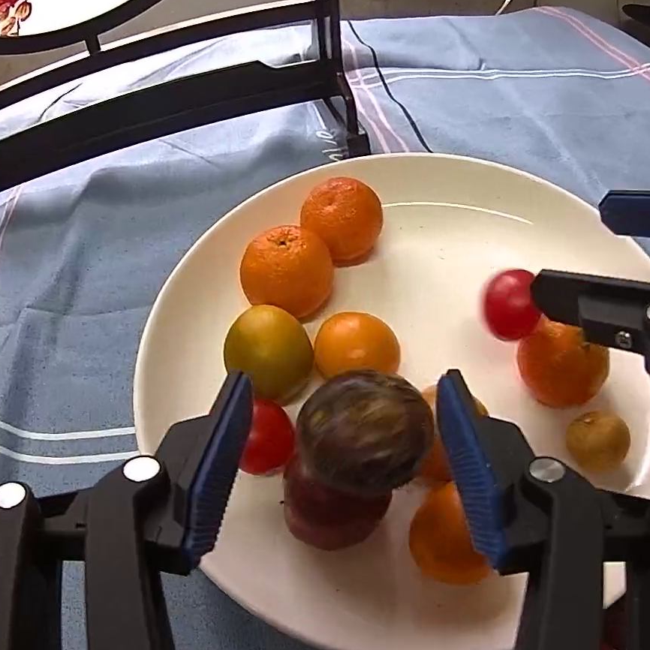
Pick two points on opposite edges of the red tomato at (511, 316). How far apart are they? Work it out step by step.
Actual size: about 3.0 cm
Opposite edges: (502, 271), (517, 341)
Size in the image = sqrt((517 - 502)^2 + (341 - 271)^2) = 72 px
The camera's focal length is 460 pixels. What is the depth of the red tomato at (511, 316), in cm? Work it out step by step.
Depth = focal length * actual size / size in the image = 460 * 3.0 / 72 = 19.2 cm
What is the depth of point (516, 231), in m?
0.253
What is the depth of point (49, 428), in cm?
19.2
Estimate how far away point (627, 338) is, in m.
0.101
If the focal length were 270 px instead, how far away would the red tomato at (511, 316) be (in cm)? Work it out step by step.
Depth = focal length * actual size / size in the image = 270 * 3.0 / 72 = 11.2 cm
